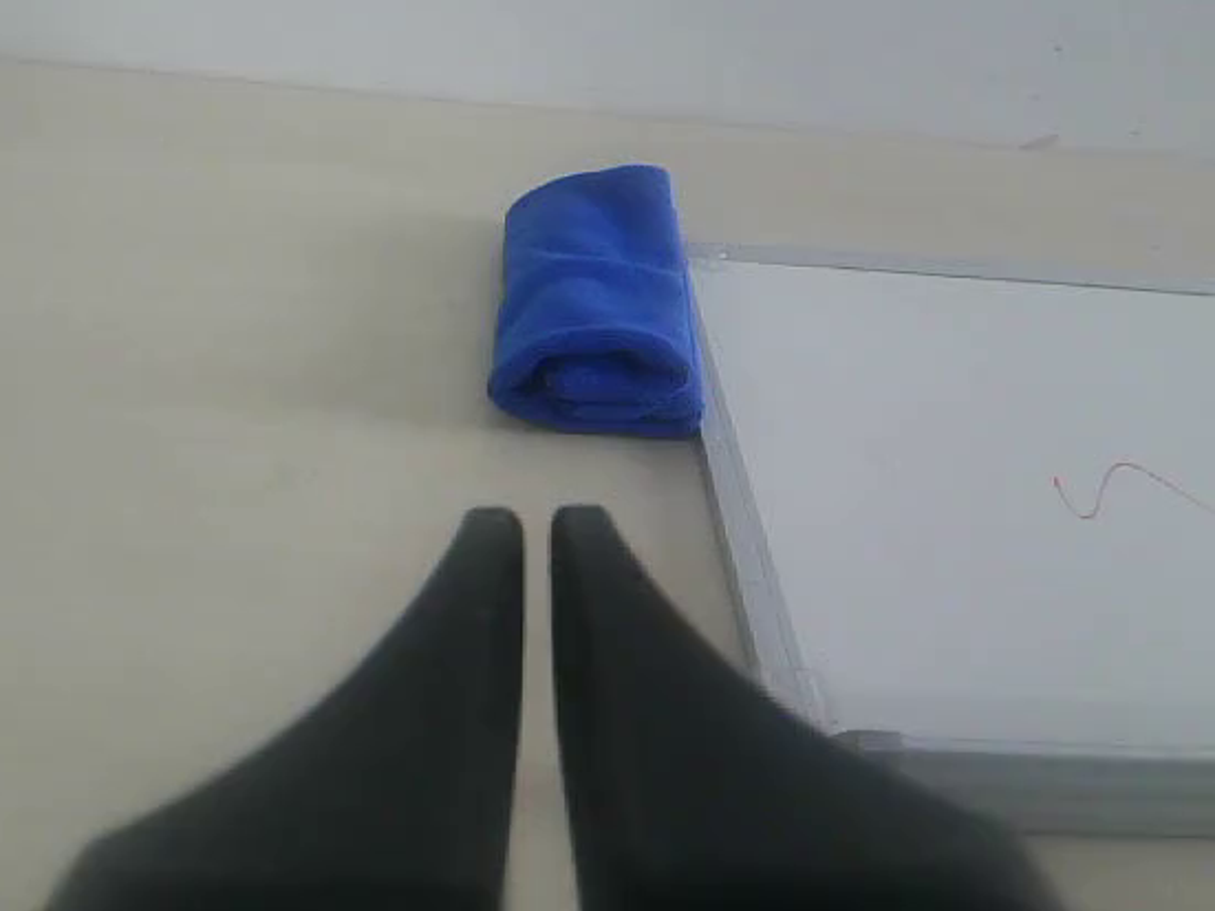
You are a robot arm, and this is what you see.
> If I drew a straight line from the board at (x=966, y=473) to the cloth at (x=594, y=305), how long would it be? Answer in centimetres.
About 16.2 centimetres
> Estimate how far from the lens the cloth at (x=594, y=305) is. Answer in centimetres.
About 41.6 centimetres
> What would you say the width of the cloth at (x=594, y=305) is? Answer in centimetres.
About 7.7 centimetres
